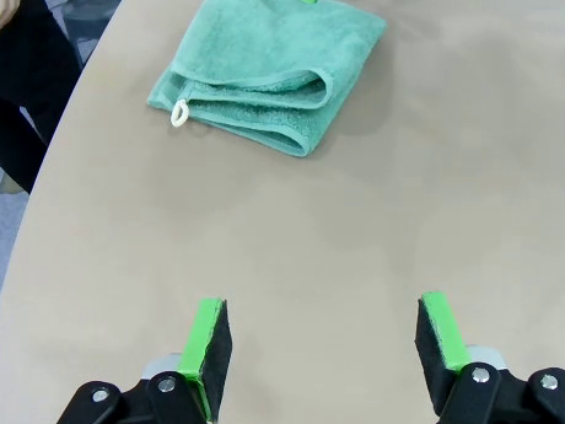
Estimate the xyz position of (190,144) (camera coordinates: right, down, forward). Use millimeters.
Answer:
(-82, -59, 389)

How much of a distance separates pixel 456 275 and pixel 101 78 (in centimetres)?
39.4

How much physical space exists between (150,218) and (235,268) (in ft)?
0.281

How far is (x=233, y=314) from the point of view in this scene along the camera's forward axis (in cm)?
32.4

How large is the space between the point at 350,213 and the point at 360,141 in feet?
0.225

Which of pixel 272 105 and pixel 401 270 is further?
pixel 272 105

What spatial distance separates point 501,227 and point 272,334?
20.5 centimetres

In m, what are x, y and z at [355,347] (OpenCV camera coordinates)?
(0.051, 0.098, 0.309)

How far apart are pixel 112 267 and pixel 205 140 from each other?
0.447 ft

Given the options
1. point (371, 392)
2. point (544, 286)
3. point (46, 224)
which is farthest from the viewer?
point (46, 224)

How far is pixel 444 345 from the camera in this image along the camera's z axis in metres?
0.111

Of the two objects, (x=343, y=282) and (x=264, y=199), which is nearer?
(x=343, y=282)

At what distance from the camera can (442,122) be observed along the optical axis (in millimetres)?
385

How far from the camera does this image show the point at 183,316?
0.325 meters

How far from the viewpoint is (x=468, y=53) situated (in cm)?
42.0

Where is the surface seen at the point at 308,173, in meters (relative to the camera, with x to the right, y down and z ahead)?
(0.022, -0.032, 0.369)

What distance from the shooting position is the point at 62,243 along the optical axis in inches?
14.01

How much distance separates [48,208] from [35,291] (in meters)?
0.078

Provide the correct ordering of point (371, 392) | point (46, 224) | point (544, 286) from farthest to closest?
point (46, 224)
point (544, 286)
point (371, 392)

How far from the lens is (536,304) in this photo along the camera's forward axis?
31.0 cm

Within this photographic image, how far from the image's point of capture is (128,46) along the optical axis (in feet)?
1.480

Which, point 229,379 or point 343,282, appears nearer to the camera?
point 229,379

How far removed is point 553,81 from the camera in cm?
40.2
